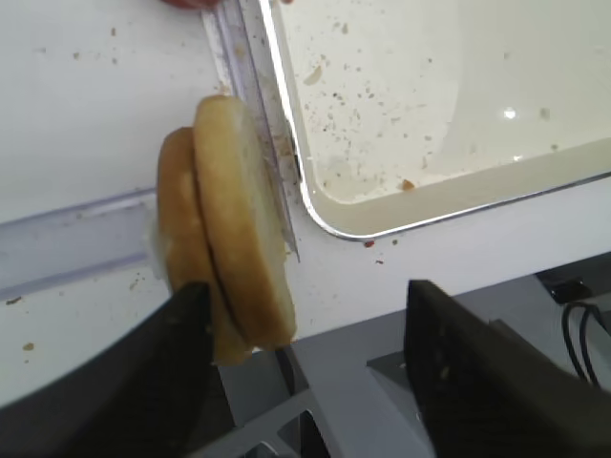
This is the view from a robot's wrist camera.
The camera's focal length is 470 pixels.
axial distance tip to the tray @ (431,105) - 0.127 m
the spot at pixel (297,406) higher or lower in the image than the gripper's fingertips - lower
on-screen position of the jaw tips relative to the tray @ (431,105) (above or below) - below
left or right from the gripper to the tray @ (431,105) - right
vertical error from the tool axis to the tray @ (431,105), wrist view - 0.033 m up
